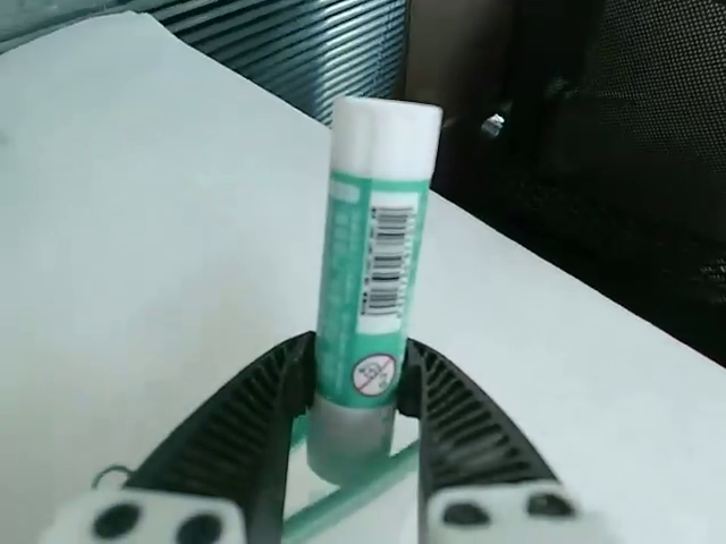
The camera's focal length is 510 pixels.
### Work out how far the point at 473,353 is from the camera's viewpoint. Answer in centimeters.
35.0 cm

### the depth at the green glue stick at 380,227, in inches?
4.3 in

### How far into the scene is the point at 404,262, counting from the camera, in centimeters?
11.4 cm

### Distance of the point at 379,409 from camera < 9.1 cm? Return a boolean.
false

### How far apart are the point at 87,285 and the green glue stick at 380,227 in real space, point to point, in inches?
11.8 in

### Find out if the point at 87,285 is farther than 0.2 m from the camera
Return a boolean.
true

